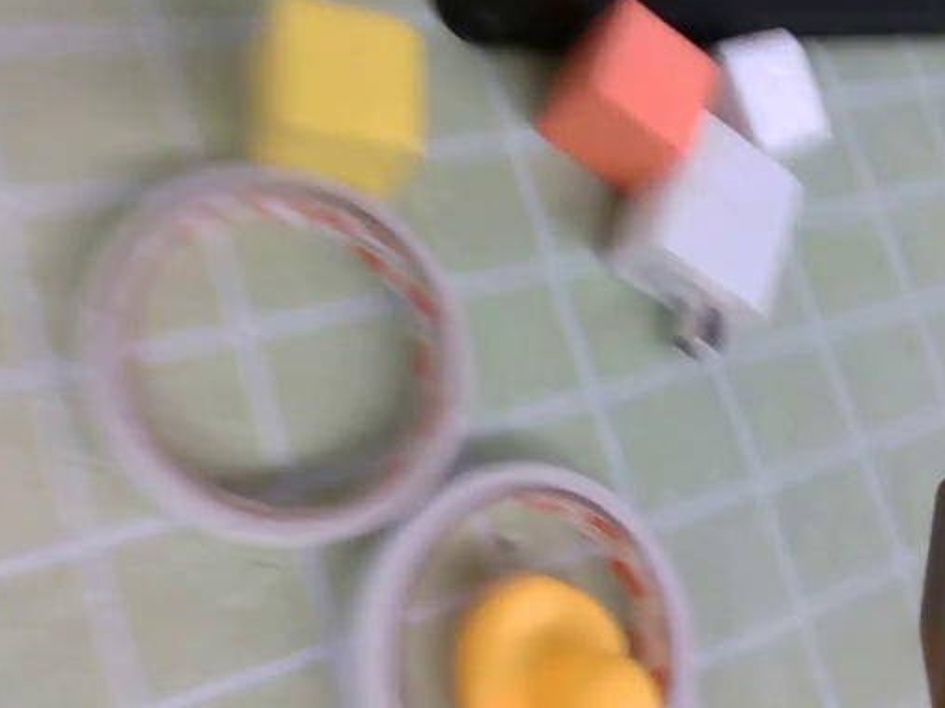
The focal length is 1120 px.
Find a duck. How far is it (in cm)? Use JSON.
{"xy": [541, 643], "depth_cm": 28.3}
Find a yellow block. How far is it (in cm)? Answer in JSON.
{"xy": [338, 69], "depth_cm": 28.5}
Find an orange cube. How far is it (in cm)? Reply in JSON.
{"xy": [632, 88], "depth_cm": 33.2}
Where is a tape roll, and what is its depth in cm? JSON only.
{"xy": [226, 194], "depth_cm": 28.4}
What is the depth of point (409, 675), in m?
0.29
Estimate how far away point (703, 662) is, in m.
0.33
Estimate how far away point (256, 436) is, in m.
0.29
